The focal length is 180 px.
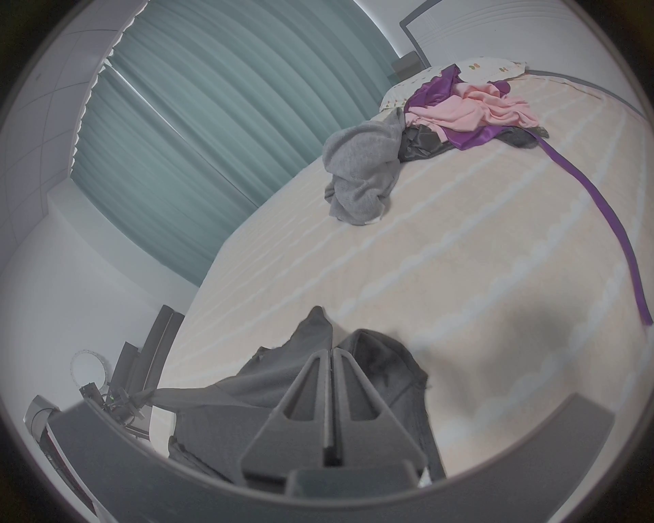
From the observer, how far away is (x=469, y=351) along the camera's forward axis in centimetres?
10.2

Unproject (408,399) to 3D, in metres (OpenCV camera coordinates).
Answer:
(0.061, 0.102, 0.104)

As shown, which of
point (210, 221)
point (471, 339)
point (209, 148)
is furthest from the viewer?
point (210, 221)

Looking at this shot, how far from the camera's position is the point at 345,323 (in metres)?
0.192

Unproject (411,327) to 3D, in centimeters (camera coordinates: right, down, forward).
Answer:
(7.7, 5.9, 14.4)

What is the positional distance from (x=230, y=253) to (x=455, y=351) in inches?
42.04

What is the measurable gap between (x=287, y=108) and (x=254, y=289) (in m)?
1.395

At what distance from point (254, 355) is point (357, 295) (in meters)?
0.185

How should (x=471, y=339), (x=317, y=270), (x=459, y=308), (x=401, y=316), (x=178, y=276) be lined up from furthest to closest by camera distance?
(x=178, y=276) → (x=317, y=270) → (x=401, y=316) → (x=459, y=308) → (x=471, y=339)

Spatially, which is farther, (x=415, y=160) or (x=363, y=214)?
(x=415, y=160)

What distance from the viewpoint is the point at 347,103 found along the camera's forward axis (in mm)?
1078

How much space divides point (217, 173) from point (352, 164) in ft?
5.269

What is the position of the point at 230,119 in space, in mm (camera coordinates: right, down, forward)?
(-752, -1112, 1042)

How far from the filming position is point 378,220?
26.2 cm

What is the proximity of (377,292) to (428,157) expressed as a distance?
282 millimetres

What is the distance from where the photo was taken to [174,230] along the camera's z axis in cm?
163.7

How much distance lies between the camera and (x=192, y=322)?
0.663 m

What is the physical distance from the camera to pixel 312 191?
1.949 feet

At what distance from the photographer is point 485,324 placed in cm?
10.4

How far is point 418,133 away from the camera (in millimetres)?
285

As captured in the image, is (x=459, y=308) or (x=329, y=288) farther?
(x=329, y=288)

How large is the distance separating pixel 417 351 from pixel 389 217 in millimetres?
189

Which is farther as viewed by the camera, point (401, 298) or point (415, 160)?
point (415, 160)
